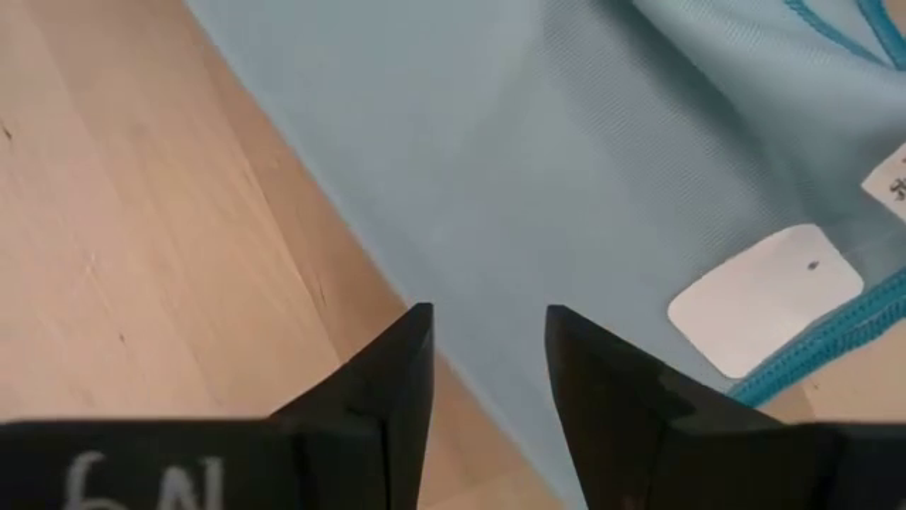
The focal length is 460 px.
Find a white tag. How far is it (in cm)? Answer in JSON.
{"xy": [765, 299], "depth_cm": 15.0}
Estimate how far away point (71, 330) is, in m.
0.16
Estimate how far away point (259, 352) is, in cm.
15.9
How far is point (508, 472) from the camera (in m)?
0.16
